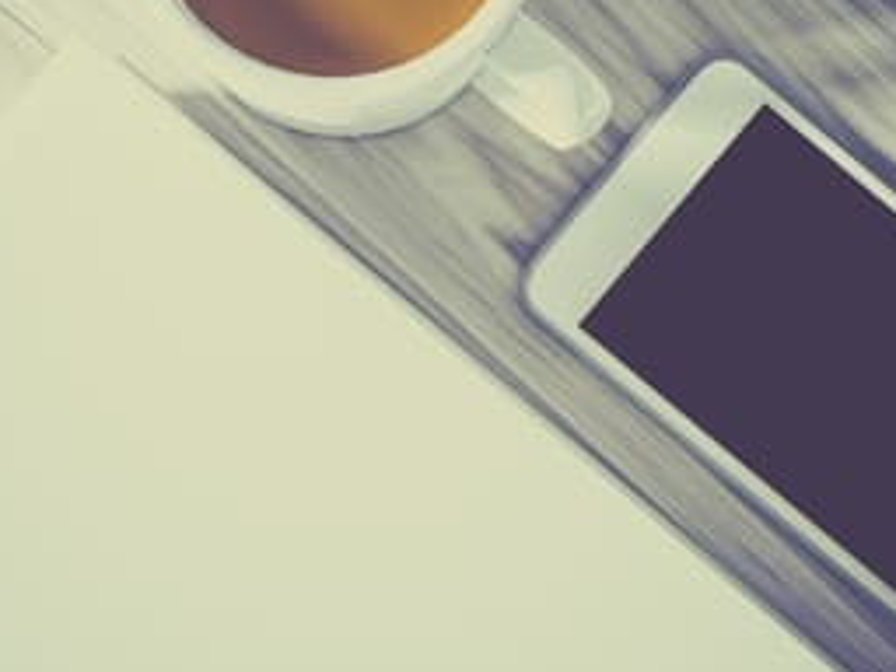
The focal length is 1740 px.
The depth of the smartphone screen at pixel x=869, y=383 is 399 mm.
From the lens, the white ceramic coffee cup is about 333 mm away.
The camera depth at the cup handle is 369 mm.
